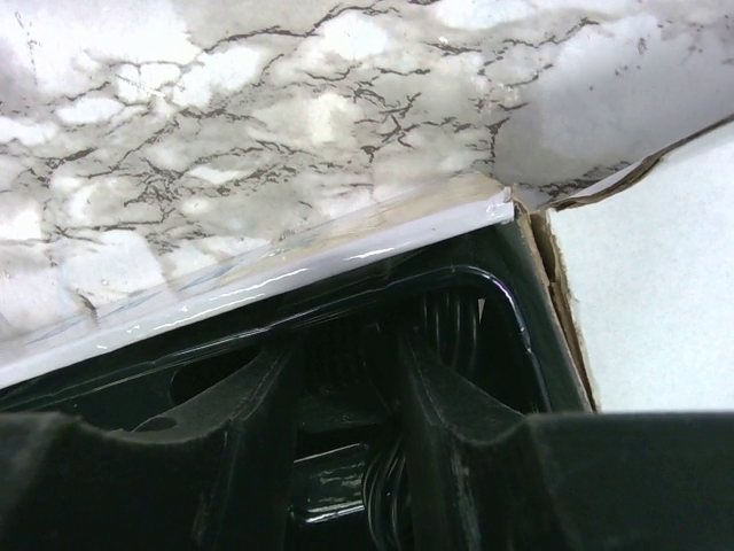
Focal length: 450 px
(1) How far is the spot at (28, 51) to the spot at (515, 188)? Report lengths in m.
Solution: 0.172
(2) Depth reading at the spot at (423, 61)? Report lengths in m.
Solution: 0.143
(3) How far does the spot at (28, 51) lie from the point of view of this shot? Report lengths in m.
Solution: 0.151
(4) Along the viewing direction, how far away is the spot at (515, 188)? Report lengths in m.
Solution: 0.153
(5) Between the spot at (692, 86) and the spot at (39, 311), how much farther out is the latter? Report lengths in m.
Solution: 0.045
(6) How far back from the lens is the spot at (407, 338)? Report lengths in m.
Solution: 0.134
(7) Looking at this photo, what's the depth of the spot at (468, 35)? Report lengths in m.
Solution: 0.139
